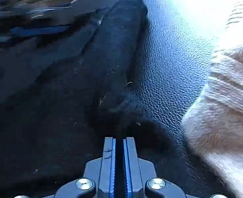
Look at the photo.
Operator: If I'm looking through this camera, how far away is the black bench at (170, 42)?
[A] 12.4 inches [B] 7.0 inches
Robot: B
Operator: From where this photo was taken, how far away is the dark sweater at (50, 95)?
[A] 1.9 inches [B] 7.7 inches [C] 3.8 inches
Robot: B
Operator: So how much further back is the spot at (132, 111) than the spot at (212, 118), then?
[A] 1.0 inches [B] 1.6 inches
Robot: A
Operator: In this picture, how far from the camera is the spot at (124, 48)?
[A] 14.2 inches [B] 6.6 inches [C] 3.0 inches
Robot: B
